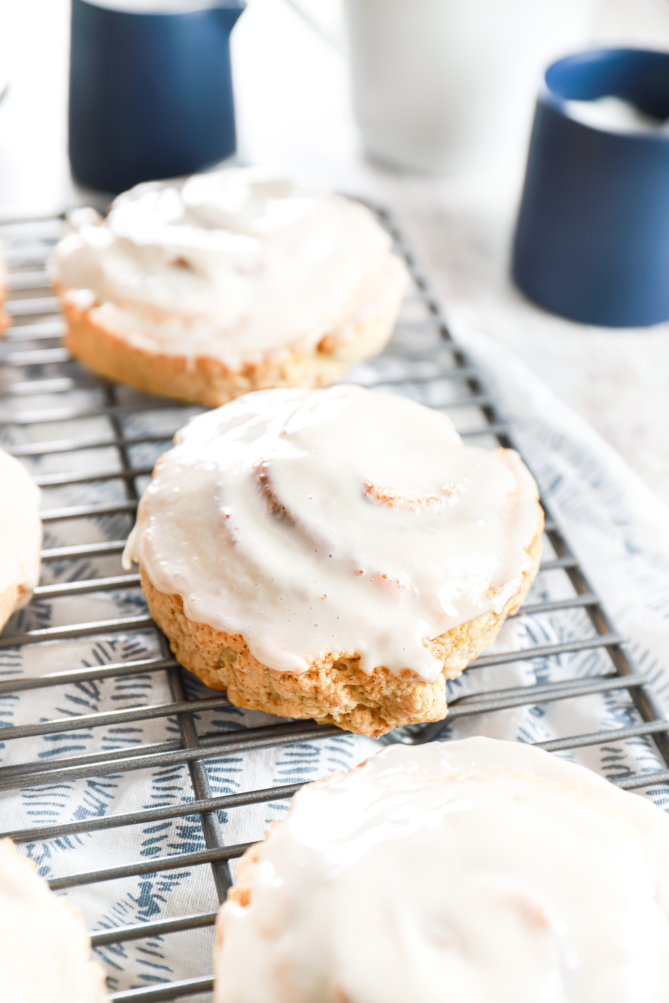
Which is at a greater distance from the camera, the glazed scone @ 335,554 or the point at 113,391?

The point at 113,391.

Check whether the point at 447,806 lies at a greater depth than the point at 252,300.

No.

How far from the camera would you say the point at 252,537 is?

Around 0.33 m.

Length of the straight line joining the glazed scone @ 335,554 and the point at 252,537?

Around 0.02 m.

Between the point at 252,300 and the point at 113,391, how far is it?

Around 0.05 m.

